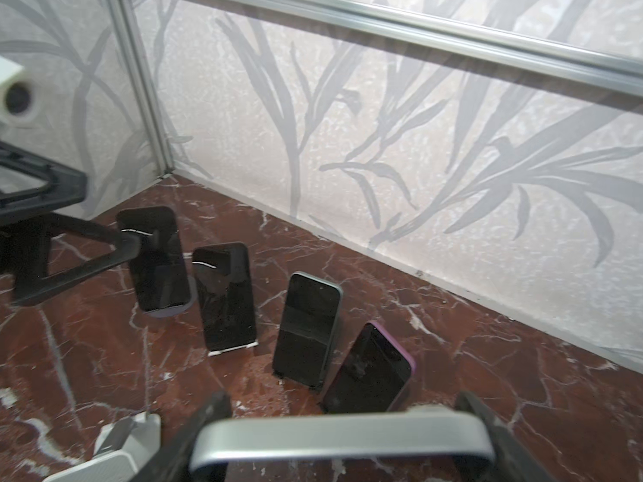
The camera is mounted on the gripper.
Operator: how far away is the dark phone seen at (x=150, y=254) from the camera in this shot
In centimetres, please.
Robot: 43.4 centimetres
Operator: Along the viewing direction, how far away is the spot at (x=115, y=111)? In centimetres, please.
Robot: 67.9 centimetres
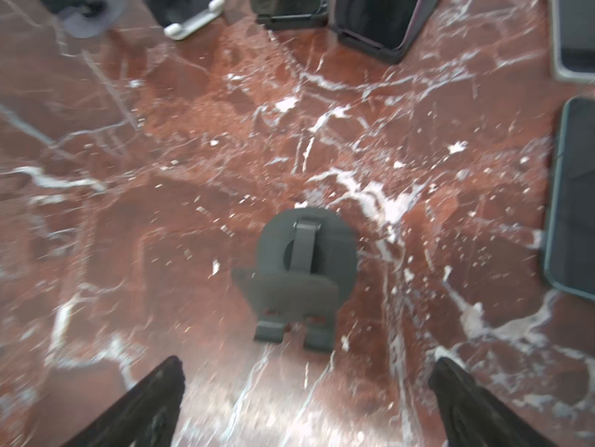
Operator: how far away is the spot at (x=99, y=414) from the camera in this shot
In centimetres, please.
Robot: 19.8 centimetres
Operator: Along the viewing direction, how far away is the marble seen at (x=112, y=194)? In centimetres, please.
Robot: 24.8 centimetres
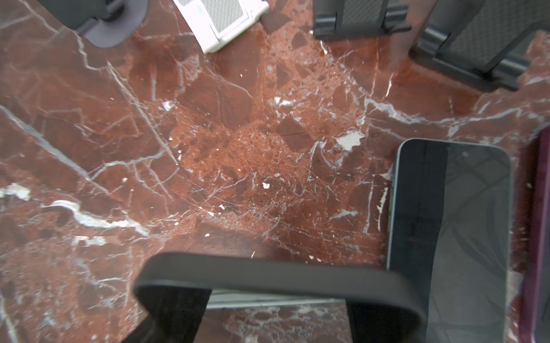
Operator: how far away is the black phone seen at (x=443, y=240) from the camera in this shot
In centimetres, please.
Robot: 13.6 centimetres
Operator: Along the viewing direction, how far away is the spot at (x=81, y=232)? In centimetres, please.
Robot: 18.7 centimetres
